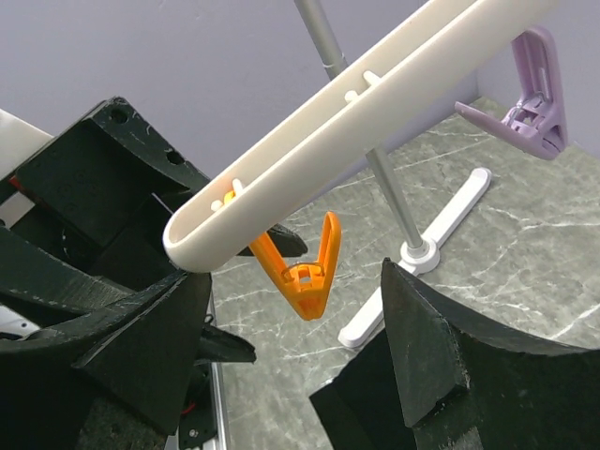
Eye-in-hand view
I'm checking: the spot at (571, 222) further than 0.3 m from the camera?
yes
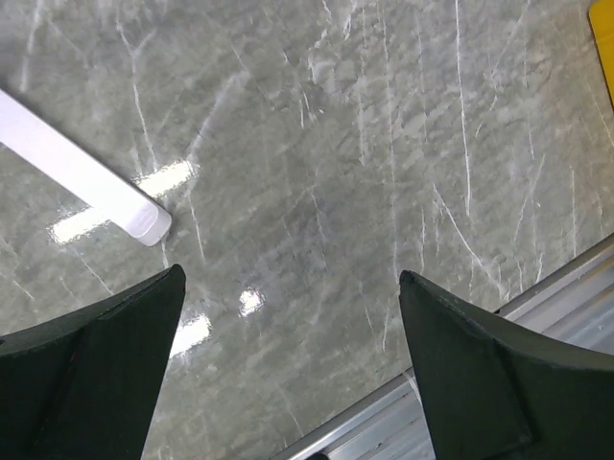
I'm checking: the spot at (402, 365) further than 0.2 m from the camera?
yes
